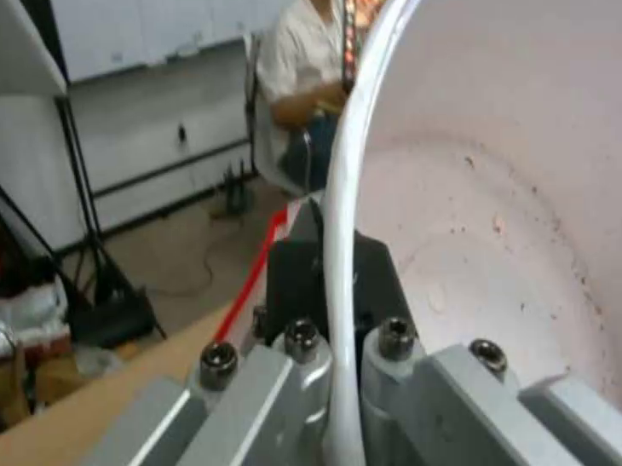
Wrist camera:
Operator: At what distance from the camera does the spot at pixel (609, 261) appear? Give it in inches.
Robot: 9.0 inches
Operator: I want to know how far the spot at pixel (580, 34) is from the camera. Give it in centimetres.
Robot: 20.6 centimetres
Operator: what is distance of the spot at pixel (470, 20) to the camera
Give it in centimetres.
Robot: 19.5 centimetres
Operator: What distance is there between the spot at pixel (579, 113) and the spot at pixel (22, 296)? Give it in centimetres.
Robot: 188.1 centimetres
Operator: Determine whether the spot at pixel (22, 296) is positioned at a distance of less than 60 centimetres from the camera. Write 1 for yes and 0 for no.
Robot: 0
